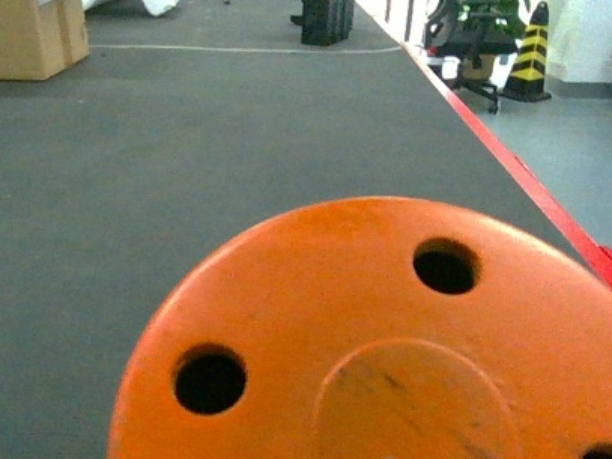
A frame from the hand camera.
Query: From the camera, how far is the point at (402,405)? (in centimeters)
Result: 7.1 centimeters
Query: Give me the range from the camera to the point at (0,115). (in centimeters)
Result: 96.4 centimeters
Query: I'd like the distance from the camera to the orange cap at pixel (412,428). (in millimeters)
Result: 69 millimeters
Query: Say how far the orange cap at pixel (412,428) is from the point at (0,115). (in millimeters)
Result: 1051 millimeters
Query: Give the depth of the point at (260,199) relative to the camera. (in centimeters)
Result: 72.4 centimeters
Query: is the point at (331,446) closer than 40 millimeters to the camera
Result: no
